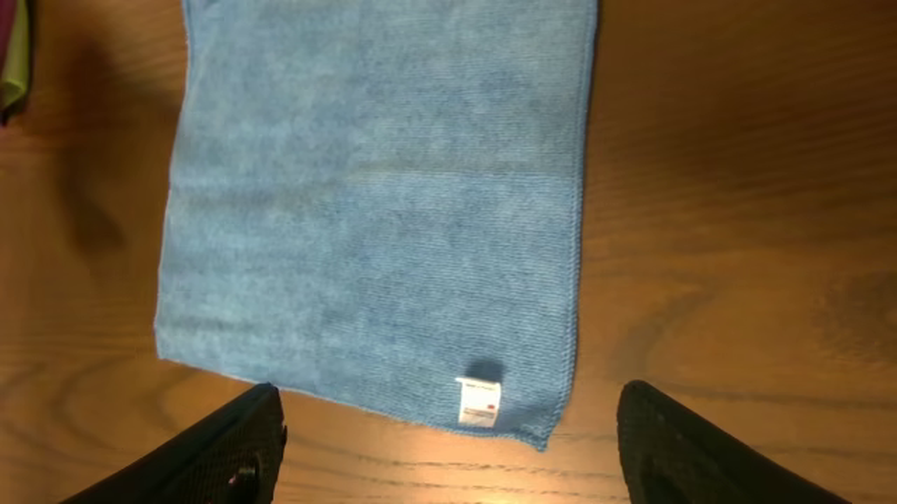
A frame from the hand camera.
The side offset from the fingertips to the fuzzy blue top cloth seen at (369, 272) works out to 2 inches left.
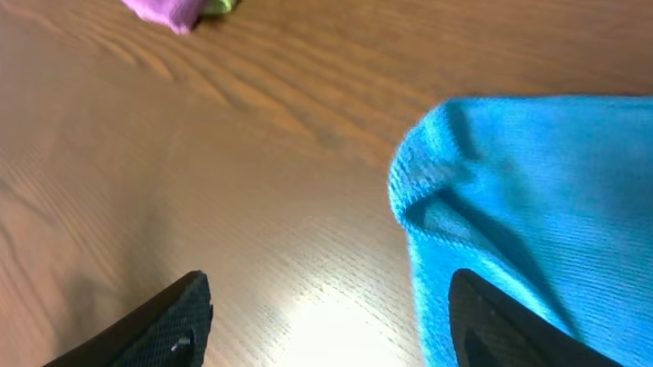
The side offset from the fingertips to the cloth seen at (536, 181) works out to 4 inches right.
